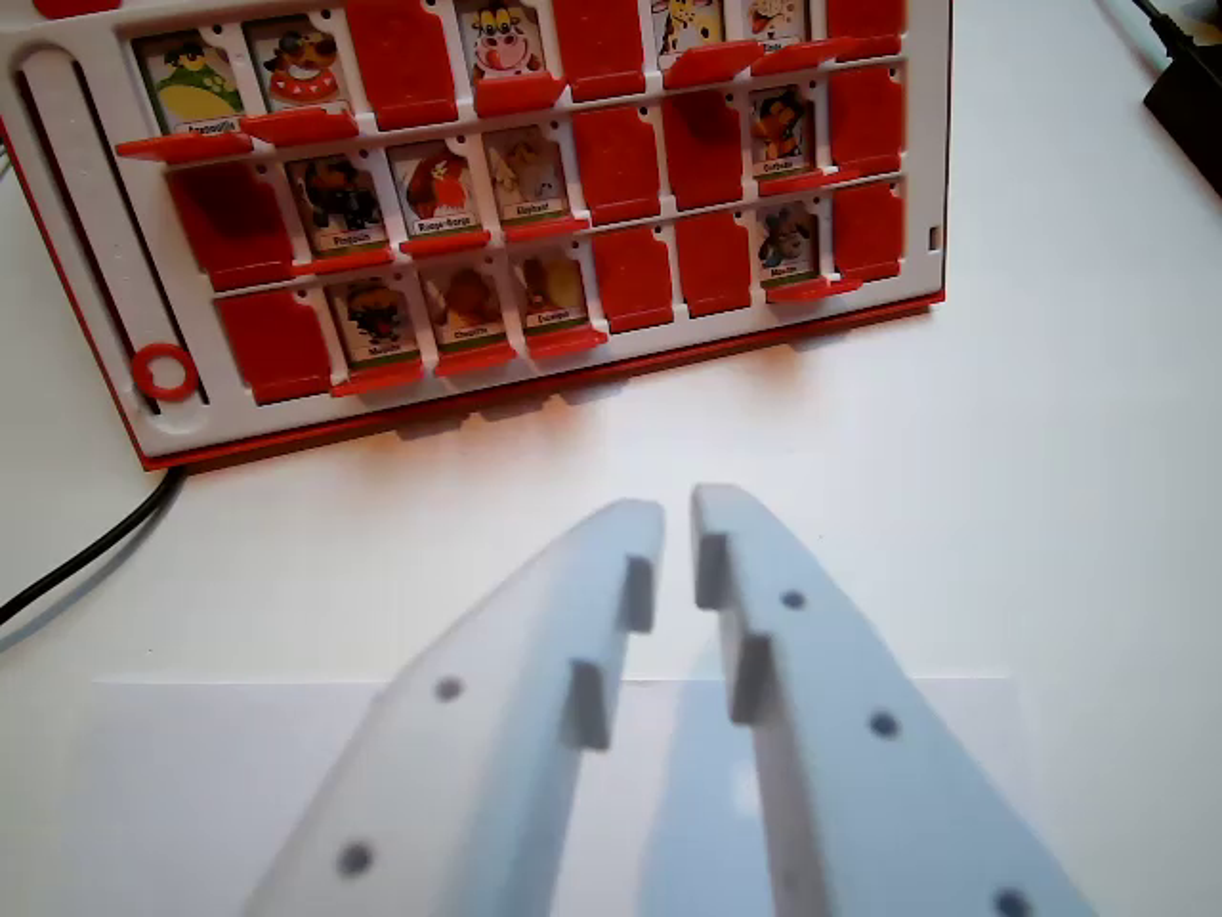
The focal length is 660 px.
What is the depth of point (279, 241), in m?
0.215
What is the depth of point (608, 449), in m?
0.247
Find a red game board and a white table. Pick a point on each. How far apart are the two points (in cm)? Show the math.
Red game board: at (632, 268), depth ≈ 24.2 cm
White table: at (1030, 383), depth ≈ 26.3 cm
Offset across the image ≈ 16.3 cm
Depth offset = 26.3 - 24.2 = 2.1 cm
Total distance = √(offset across the image² + depth offset²) = √(16.3² + 2.1²) = 16.4 cm
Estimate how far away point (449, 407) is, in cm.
24.9
